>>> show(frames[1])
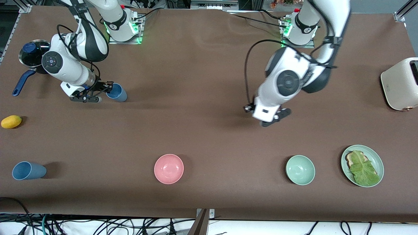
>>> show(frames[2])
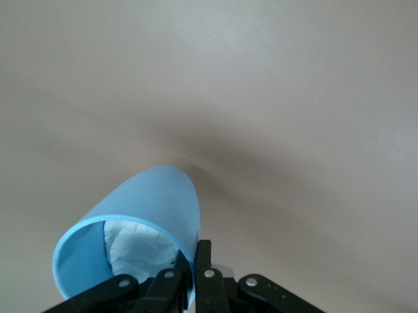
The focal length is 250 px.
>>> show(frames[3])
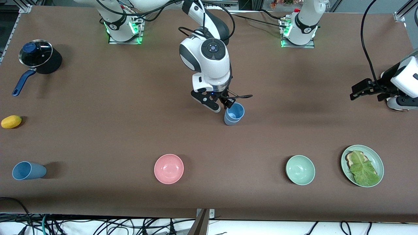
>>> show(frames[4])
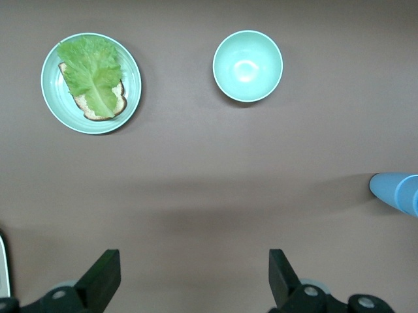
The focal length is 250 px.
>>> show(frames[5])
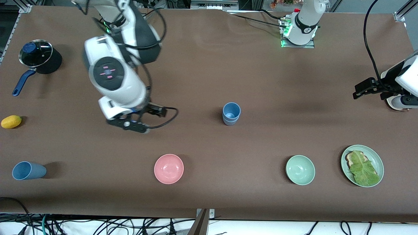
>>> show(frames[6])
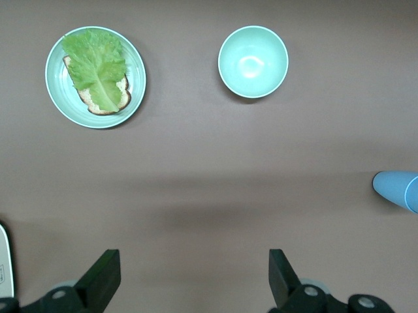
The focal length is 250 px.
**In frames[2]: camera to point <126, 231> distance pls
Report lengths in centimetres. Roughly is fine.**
roughly 18 cm

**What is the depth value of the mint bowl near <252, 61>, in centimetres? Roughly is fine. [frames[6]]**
roughly 52 cm

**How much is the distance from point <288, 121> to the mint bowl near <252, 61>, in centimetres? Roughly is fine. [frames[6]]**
roughly 15 cm

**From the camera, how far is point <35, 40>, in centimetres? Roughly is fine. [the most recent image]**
roughly 52 cm

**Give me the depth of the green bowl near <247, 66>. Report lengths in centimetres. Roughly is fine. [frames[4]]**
roughly 53 cm

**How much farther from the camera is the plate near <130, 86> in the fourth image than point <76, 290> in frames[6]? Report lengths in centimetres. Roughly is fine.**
42 cm

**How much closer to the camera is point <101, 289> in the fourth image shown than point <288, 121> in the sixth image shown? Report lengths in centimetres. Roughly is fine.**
43 cm

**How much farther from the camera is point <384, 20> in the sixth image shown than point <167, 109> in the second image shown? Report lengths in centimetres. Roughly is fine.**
22 cm

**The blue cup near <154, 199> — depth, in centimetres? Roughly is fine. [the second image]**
roughly 15 cm

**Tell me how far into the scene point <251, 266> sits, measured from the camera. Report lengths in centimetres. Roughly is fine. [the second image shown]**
roughly 37 cm

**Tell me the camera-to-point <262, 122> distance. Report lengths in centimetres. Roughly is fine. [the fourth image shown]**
roughly 55 cm

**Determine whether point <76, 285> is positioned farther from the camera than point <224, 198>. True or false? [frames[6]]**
false

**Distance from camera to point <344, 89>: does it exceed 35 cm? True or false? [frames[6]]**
true

